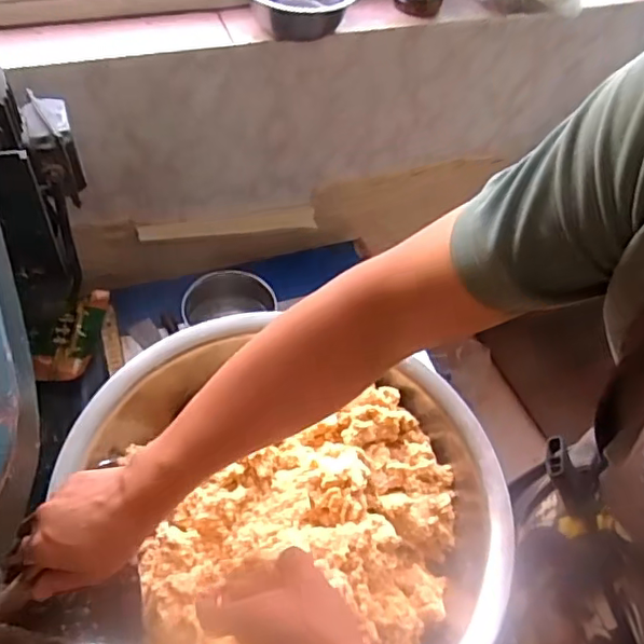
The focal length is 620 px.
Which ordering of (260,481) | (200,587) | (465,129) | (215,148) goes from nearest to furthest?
(200,587)
(260,481)
(215,148)
(465,129)

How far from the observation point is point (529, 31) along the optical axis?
109.4cm

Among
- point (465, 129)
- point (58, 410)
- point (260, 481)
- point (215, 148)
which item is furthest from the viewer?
point (465, 129)

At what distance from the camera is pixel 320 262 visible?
1.239m

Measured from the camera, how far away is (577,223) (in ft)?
1.057

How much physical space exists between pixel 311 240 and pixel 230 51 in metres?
0.396

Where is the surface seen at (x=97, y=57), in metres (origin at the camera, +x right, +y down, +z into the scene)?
(-0.317, -0.372, 0.859)

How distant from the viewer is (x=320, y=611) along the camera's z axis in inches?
17.12

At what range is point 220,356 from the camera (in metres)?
0.734

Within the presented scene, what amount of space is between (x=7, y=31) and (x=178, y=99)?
0.830ft

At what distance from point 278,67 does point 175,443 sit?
71.9 cm

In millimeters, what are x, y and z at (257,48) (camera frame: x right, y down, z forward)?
(-99, -417, 937)

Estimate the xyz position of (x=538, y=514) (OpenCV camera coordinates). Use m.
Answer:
(0.169, 0.150, 0.490)

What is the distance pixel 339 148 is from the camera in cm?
112.4

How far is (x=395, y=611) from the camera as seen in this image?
592 millimetres

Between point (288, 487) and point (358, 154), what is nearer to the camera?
point (288, 487)

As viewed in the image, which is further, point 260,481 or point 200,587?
point 260,481

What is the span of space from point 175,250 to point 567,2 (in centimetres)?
81.4

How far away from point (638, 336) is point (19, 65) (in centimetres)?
84.6

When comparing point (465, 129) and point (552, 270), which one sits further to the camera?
point (465, 129)

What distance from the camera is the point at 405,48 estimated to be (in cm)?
103.4

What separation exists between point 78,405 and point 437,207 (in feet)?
2.496

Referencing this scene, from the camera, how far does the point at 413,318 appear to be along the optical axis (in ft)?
1.357
